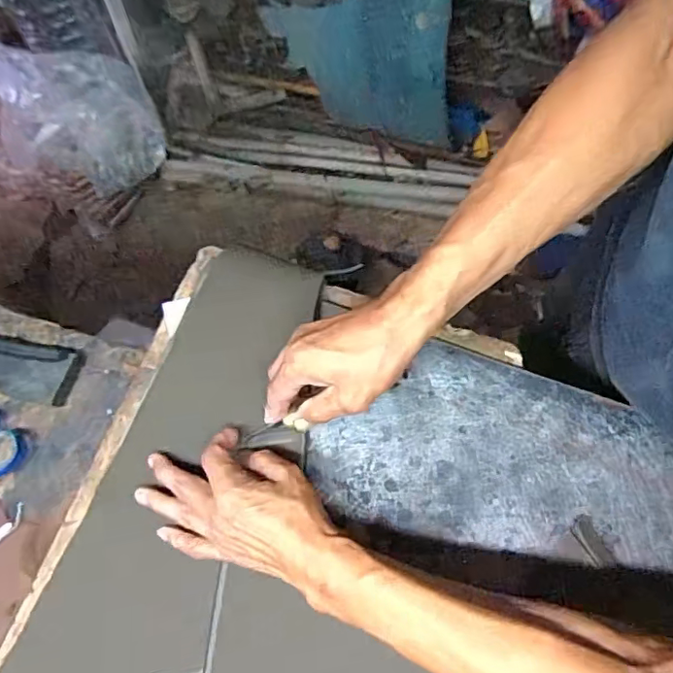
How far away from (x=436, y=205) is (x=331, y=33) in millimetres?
509

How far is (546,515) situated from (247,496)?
234mm

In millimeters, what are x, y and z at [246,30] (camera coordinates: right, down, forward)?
(-230, -828, 1672)

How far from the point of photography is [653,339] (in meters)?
0.379

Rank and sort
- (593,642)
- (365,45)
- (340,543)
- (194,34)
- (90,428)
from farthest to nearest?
(194,34) > (365,45) > (90,428) > (340,543) > (593,642)

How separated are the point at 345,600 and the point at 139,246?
1.528m

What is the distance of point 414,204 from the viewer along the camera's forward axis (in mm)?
1636

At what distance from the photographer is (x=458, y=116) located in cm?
158.3

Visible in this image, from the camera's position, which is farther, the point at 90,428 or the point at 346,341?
the point at 90,428

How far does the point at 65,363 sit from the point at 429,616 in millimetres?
413

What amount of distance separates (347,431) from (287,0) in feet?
4.714

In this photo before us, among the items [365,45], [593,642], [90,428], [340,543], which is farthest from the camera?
[365,45]

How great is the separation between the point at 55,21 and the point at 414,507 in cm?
156.5

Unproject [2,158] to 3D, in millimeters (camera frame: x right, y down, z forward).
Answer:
(-907, -475, 1741)

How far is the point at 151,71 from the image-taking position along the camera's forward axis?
5.447 feet

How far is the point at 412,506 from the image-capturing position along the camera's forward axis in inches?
17.03

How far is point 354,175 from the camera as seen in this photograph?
1673 mm

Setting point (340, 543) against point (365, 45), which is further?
point (365, 45)

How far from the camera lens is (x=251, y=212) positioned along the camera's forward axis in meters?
1.728

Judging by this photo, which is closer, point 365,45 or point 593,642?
point 593,642

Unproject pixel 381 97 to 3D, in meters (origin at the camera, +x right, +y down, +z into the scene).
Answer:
(0.135, -0.640, 1.578)

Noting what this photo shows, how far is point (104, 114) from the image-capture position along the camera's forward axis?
1.517 m

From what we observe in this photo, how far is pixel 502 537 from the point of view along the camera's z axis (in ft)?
1.347
